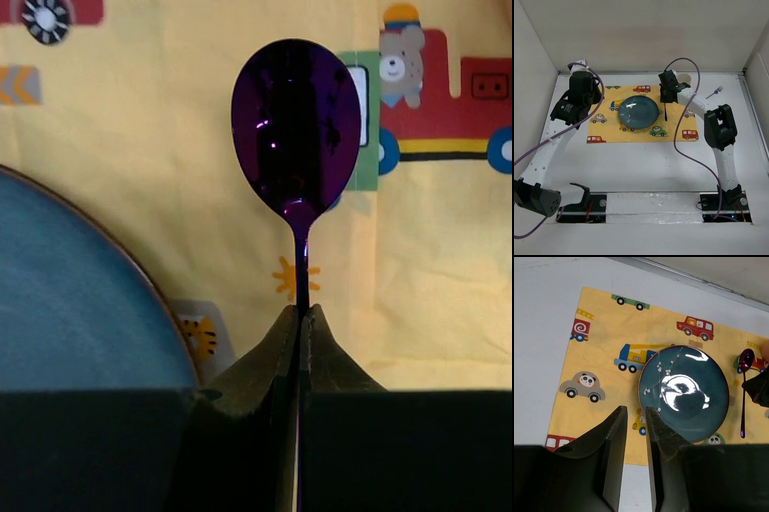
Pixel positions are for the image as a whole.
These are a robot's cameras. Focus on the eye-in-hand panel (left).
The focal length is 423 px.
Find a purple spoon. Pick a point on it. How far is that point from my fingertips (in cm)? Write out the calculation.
Where the fingertips would meet: at (303, 313), depth: about 14.9 cm
Purple spoon: at (296, 128), depth: about 12.2 cm
Ahead = object depth - fingertip depth = 12.2 - 14.9 = -2.7 cm
Right of the fingertips: about -0.1 cm
Down from the fingertips: about -5.7 cm
Distance = sqrt(ahead^2 + right^2 + down^2) = sqrt((-2.7)^2 + (-0.1)^2 + (-5.7)^2) = 6.3 cm
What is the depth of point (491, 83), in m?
0.156
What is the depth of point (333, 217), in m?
0.169
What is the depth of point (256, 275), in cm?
17.5
